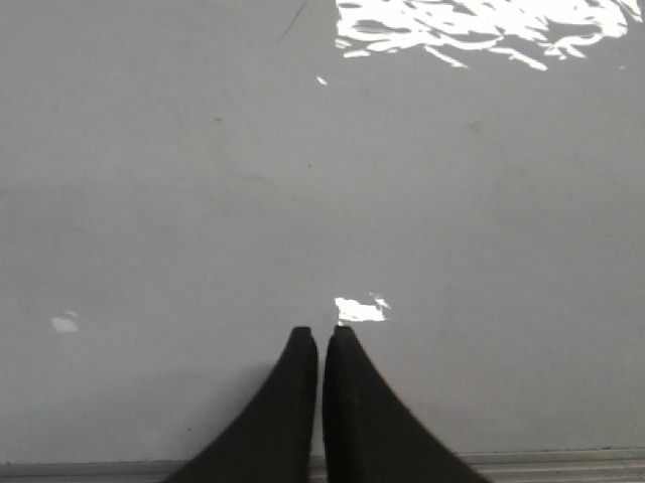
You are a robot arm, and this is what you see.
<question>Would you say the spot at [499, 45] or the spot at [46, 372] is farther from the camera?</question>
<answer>spot at [499, 45]</answer>
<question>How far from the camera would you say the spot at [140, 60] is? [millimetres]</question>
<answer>160</answer>
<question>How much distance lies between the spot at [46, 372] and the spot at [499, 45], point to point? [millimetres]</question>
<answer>171</answer>
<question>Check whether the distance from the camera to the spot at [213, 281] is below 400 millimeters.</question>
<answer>Yep</answer>
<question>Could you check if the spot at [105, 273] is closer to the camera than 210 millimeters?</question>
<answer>Yep</answer>
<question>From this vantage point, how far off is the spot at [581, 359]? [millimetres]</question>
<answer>147</answer>
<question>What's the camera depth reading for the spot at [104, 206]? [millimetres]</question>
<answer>150</answer>
